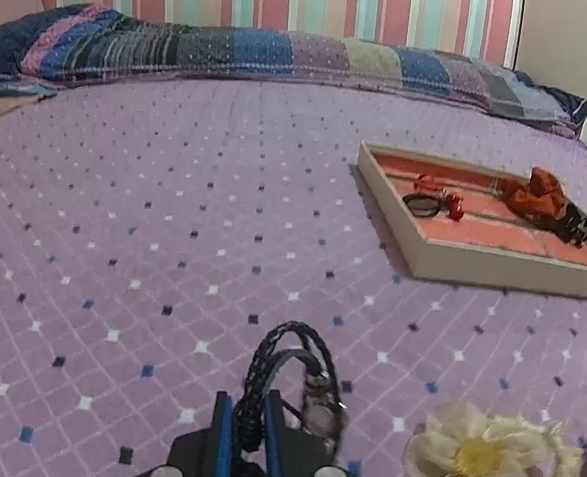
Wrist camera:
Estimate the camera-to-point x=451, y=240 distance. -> 36.7 centimetres
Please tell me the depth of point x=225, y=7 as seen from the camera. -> 150.5 centimetres
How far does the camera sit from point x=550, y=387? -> 21.3 centimetres
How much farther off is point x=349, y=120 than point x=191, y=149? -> 20.8 centimetres
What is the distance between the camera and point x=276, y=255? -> 30.7 centimetres
